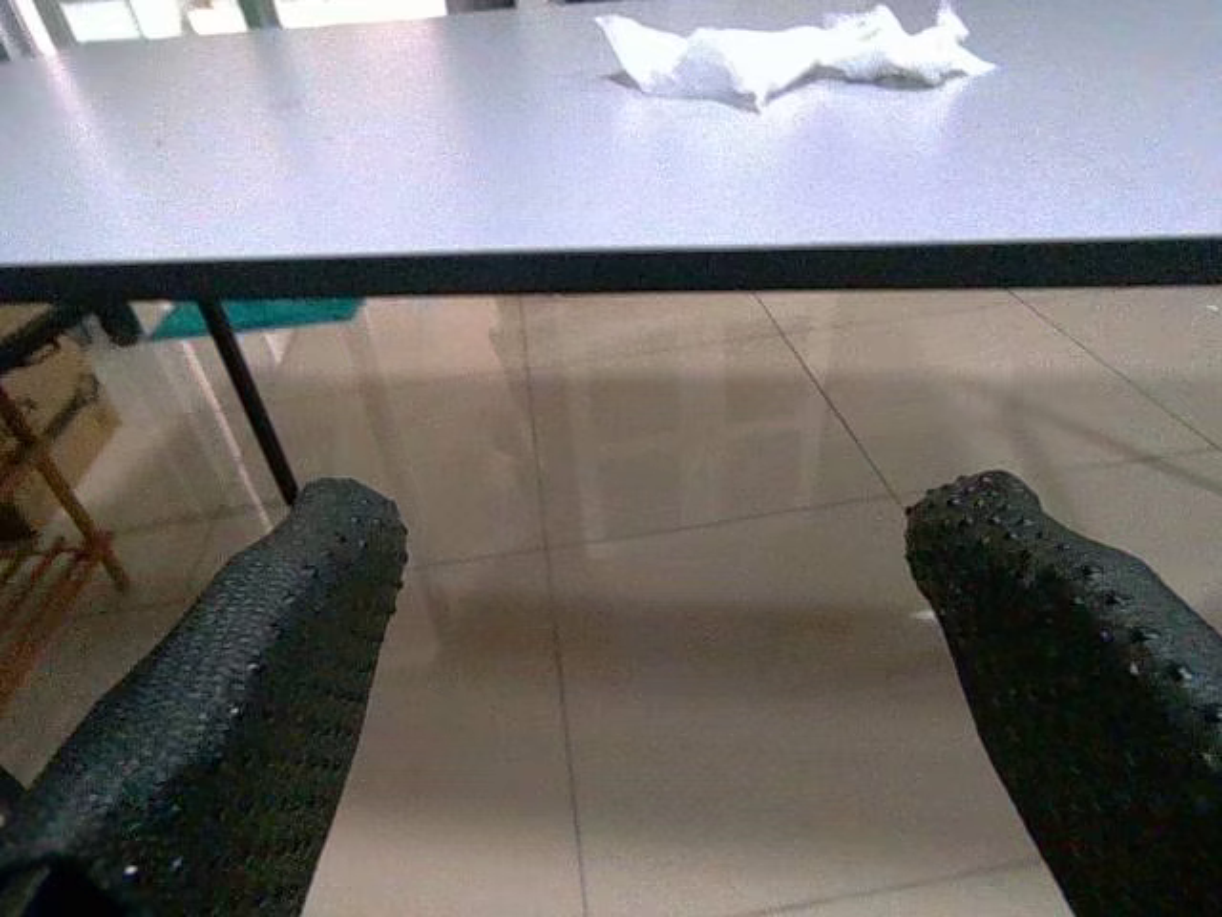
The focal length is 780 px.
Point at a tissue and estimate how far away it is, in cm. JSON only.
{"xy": [781, 52], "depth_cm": 41.9}
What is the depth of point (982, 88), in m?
0.40
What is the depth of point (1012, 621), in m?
0.08
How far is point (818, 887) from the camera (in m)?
0.72
